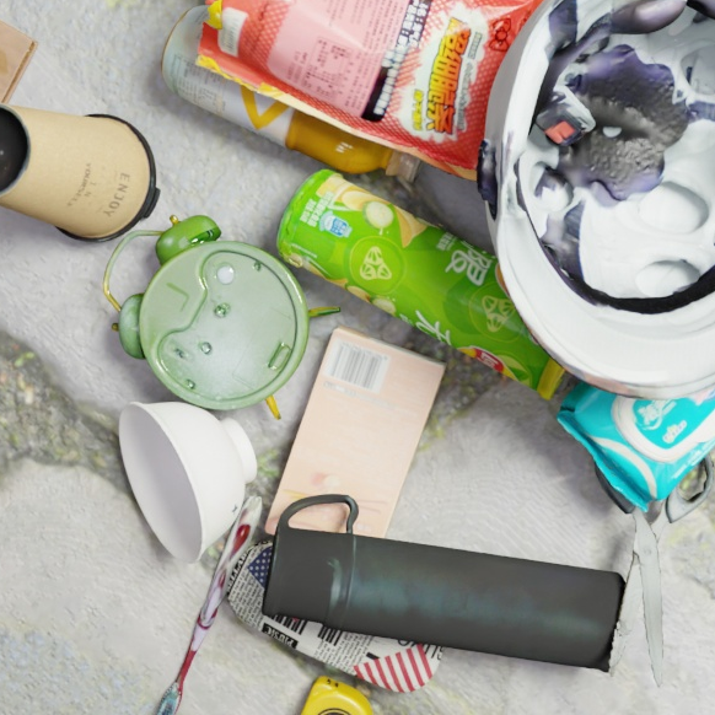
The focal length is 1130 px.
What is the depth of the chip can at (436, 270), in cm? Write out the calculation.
Edge pixels: (280, 222), (563, 371)
Real size parallel to the image plane ≈ 21.5 cm
Apparent size = √((563 - 280)² + (371 - 222)²) = 320 px
Depth = focal length · real size / apparent size = 1130 · 21.5 / 320 = 75.9 cm
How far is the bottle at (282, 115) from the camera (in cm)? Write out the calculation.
Edge pixels: (180, 14), (411, 179)
Real size parallel to the image plane ≈ 19.5 cm
Apparent size = √((411 - 180)² + (179 - 14)²) = 284 px
Depth = focal length · real size / apparent size = 1130 · 19.5 / 284 = 77.6 cm
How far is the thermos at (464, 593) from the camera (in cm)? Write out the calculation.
Edge pixels: (273, 550), (619, 617)
Real size parallel to the image plane ≈ 24.1 cm
Apparent size = √((619 - 273)² + (617 - 550)²) = 352 px
Depth = focal length · real size / apparent size = 1130 · 24.1 / 352 = 77.4 cm
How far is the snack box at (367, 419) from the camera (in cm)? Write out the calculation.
Edge pixels: (390, 344), (325, 531)
Real size parallel to the image plane ≈ 14.2 cm
Apparent size = √((390 - 325)² + (531 - 344)²) = 198 px
Depth = focal length · real size / apparent size = 1130 · 14.2 / 198 = 81.0 cm
